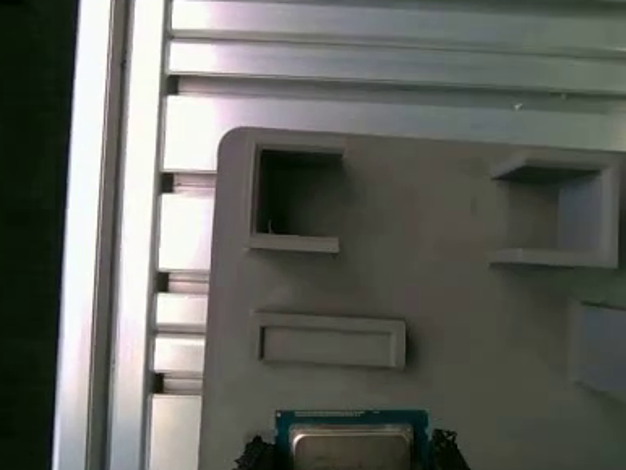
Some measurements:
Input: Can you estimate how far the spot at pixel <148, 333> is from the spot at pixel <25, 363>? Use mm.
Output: 968mm
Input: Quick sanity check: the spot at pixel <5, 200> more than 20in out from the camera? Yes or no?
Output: yes
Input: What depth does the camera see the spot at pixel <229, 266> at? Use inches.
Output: 9.9in
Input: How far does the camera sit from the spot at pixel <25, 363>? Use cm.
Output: 110.6cm
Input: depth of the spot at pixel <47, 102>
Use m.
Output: 1.124m
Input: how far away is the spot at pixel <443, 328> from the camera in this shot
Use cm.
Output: 25.2cm
